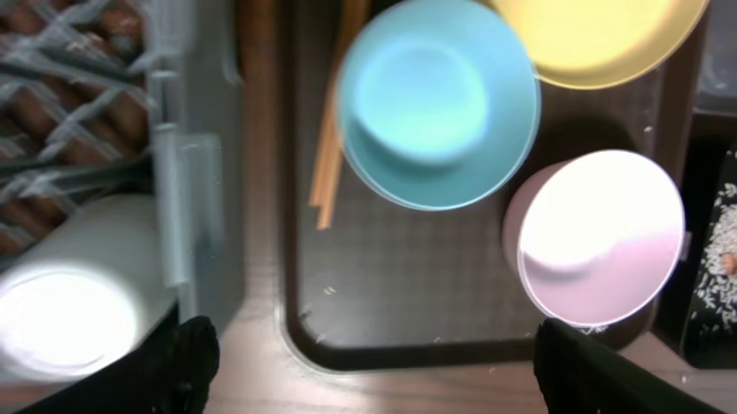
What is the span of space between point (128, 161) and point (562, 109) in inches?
11.53

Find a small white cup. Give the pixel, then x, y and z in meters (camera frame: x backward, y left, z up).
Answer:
(58, 322), at (-0.153, 0.129, -0.047)

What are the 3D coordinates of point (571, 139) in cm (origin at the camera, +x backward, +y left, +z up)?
(-27.6, -14.9, 5.1)

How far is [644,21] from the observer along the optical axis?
0.860 ft

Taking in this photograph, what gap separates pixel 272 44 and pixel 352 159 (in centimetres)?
9.7

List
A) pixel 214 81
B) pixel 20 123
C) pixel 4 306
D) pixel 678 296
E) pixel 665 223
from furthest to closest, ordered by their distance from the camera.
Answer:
pixel 678 296 > pixel 665 223 > pixel 20 123 > pixel 214 81 > pixel 4 306

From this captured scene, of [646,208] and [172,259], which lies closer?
[172,259]

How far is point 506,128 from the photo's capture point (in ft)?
0.779

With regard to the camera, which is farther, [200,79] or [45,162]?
[45,162]

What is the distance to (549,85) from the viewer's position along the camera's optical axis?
0.266m

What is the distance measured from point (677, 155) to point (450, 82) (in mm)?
190

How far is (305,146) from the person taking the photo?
251 mm

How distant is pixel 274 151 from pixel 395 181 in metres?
0.082

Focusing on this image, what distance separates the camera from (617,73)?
0.848 feet

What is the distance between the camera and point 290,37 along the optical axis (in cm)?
23.7

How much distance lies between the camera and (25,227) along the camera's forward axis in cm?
22.5

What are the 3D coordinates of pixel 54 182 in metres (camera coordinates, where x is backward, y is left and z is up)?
(-0.219, 0.187, 0.015)

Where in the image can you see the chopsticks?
(328,150)

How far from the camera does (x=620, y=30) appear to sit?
10.32 inches
